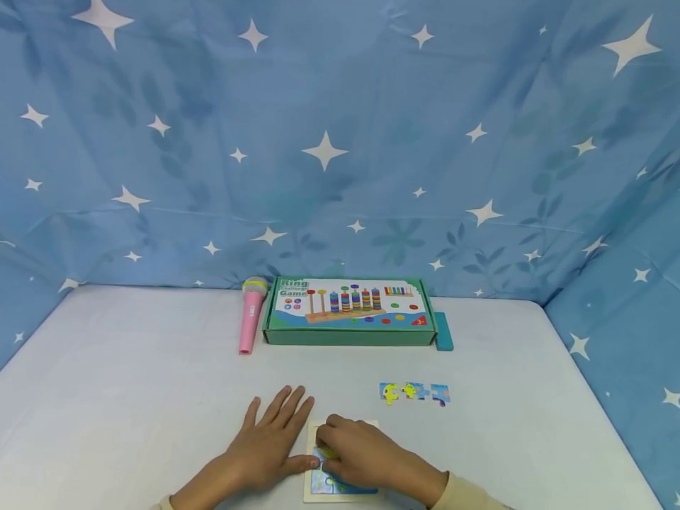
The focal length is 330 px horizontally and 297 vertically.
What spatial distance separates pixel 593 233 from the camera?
0.576 meters

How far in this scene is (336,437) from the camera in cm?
43.4

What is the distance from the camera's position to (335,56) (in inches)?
15.01

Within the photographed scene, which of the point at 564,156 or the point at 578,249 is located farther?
the point at 578,249

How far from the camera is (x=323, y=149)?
45.9 cm

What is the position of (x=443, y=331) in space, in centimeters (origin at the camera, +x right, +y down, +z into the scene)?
(20.1, 16.6, 64.2)

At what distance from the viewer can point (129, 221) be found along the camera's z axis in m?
0.595

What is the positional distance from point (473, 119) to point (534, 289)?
45.2 centimetres

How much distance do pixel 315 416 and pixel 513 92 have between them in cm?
58.3

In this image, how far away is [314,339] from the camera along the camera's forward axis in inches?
23.74

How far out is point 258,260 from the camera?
2.170 ft

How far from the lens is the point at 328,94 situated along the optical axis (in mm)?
410

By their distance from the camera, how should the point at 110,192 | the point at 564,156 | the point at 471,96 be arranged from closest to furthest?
the point at 471,96
the point at 564,156
the point at 110,192

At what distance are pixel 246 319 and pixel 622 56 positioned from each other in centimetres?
69.2

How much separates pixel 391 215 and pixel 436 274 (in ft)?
0.654

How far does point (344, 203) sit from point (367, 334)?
10.59 inches

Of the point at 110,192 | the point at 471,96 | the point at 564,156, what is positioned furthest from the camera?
the point at 110,192

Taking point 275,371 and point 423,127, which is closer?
point 423,127

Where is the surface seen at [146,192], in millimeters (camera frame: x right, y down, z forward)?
(-318, -115, 553)

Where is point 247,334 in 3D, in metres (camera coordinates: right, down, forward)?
(-0.172, 0.163, 0.619)

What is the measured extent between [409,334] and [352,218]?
0.266m

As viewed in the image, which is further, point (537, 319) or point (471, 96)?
point (537, 319)

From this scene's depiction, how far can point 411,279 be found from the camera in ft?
2.316
